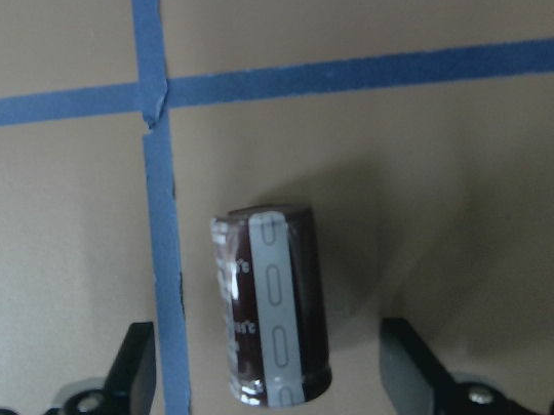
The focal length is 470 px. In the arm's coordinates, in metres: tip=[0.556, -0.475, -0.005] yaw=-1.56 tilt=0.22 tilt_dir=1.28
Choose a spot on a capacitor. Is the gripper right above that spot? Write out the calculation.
Capacitor: pixel (268, 303)
Spot straight below the gripper: (265, 340)
Gap right in the image ~ 0.006 m
Gap up in the image ~ 0.024 m
Image right, in the arm's axes = (cos(yaw), sin(yaw)) = (cos(-1.56), sin(-1.56)) = (0.011, -1.000)
Image up, in the arm's axes = (-sin(yaw), cos(yaw)) = (1.000, 0.011)
Move = gap right * image right + gap up * image up = 0.006 * (0.011, -1.000) + 0.024 * (1.000, 0.011) = (0.024, -0.006) m
New position = tip + move = (0.556, -0.475) + (0.024, -0.006) = (0.580, -0.481) m
Length of the move = sqrt(0.024**2 + (-0.006)**2) = 0.025 m
Lined up (within 0.02 m)? 0.025 >= 0.02, so no
